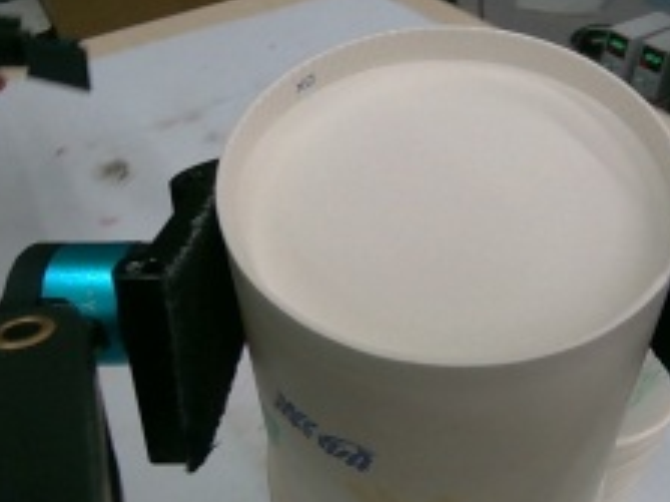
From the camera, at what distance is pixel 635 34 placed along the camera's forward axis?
1639mm

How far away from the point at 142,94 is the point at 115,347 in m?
0.503

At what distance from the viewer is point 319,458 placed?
8.8 centimetres

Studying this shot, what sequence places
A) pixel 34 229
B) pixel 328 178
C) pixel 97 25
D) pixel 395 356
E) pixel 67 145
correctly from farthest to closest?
pixel 97 25 → pixel 67 145 → pixel 34 229 → pixel 328 178 → pixel 395 356

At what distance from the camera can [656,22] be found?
5.548ft

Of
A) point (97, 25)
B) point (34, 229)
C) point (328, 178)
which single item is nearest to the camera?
point (328, 178)

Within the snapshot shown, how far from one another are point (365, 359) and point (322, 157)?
1.27 inches

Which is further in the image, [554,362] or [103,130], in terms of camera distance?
[103,130]

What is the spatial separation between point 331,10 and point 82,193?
332 millimetres

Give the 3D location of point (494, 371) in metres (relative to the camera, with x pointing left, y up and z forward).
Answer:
(-0.016, -0.012, 0.066)

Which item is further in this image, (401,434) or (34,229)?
(34,229)

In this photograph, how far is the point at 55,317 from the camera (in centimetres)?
7.2

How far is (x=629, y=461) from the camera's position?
210 mm

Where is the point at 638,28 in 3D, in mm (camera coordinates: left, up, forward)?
(-815, 597, 1674)

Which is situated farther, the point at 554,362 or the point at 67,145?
the point at 67,145

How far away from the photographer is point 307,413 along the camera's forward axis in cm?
8.3

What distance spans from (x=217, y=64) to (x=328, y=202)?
0.529 m

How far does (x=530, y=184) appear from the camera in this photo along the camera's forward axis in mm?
83

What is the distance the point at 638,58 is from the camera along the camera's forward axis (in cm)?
163.3

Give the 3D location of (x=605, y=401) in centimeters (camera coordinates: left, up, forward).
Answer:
(-3.3, -1.9, 7.8)

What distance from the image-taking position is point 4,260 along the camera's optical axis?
1.342ft

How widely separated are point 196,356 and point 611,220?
54mm
